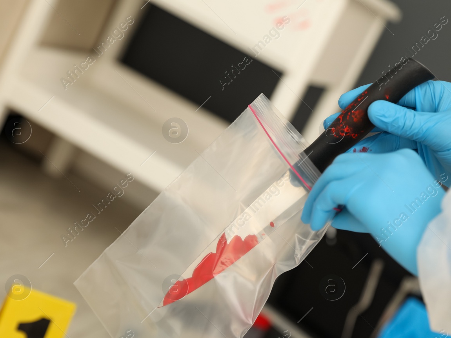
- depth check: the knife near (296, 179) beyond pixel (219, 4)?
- No.
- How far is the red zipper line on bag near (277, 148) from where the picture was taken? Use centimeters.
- Maybe 53.1 centimeters.
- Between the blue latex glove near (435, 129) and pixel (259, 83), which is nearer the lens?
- That's the blue latex glove near (435, 129).
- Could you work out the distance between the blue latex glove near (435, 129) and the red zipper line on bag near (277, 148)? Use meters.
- It's about 0.151 meters.
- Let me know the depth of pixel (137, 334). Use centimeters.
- It's roughly 53.1 centimeters from the lens.
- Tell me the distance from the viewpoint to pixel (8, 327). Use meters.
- It's roughly 0.564 meters from the lens.
